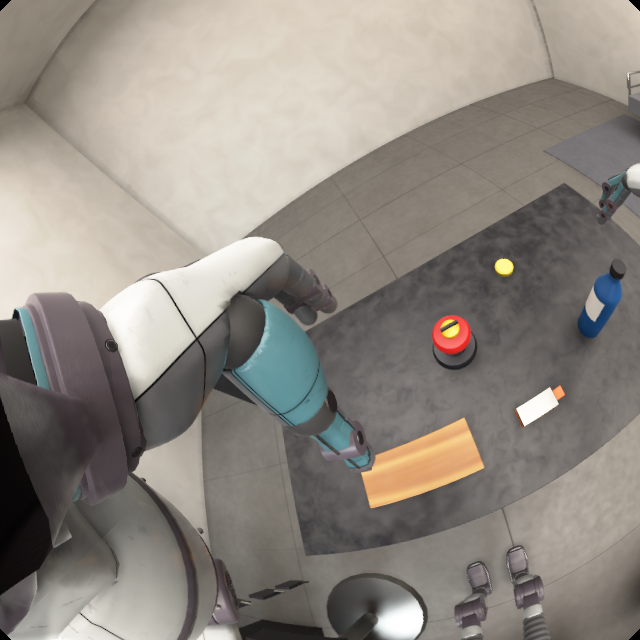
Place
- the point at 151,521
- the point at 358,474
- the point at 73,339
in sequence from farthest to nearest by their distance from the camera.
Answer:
1. the point at 358,474
2. the point at 151,521
3. the point at 73,339

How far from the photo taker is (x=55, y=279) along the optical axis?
1415 mm

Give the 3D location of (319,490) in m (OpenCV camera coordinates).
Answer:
(-0.001, 0.425, 0.577)

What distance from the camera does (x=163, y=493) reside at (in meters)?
1.496

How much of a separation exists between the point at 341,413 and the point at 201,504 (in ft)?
7.824

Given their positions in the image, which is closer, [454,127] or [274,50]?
[274,50]

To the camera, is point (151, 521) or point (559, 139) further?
point (559, 139)

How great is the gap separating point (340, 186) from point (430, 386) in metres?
2.924

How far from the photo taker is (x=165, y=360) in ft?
0.212

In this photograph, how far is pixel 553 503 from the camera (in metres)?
0.689

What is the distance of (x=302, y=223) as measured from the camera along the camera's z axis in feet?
9.596

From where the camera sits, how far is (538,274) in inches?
20.45

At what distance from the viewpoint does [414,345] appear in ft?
2.098

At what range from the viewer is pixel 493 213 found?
161.4 centimetres

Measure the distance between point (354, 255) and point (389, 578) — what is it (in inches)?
89.88

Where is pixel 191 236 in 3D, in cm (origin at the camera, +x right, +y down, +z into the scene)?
(-184.5, -119.9, 342.3)

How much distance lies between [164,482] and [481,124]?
15.636 ft

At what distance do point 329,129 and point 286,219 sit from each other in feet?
4.228

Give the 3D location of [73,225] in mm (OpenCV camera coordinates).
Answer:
(-2397, -919, 1706)

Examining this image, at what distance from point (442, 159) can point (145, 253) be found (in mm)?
3387

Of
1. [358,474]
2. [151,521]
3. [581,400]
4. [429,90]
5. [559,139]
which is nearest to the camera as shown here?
[151,521]

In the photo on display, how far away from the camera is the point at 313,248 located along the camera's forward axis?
255.9 cm

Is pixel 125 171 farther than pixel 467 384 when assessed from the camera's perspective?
Yes
